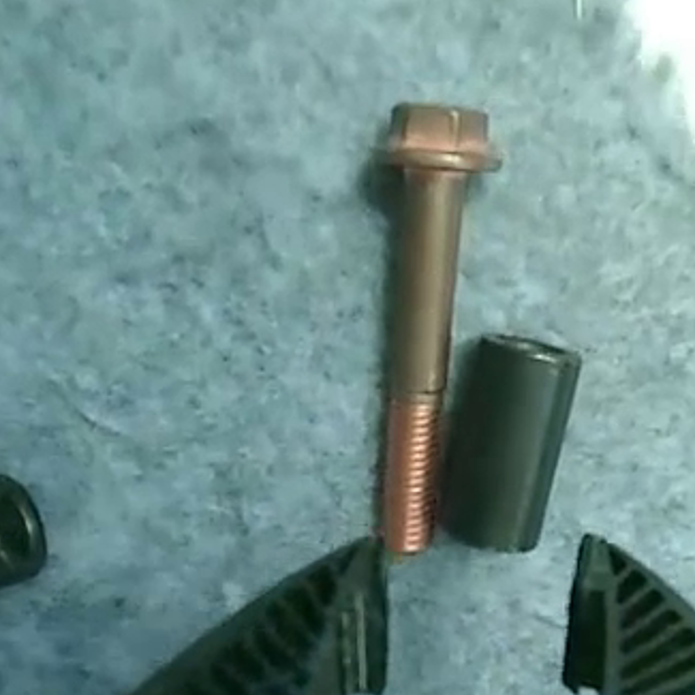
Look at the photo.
> If the image is read out row by row starting from the top, is the black sleeve at pixel [512, 437] reached before the copper bolt at pixel [420, 326]?
a) yes
b) no
b
> If the picture were flipped upside down, would the black sleeve at pixel [512, 437] be below the copper bolt at pixel [420, 326]?
a) no
b) yes
a
